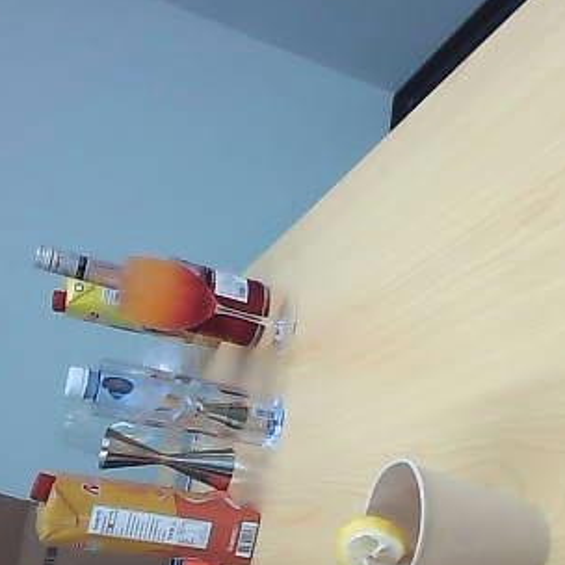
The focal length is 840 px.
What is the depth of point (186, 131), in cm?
234.9
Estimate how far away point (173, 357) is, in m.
1.408
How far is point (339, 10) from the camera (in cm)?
245.6
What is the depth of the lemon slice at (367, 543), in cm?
50.9
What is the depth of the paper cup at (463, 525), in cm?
50.7
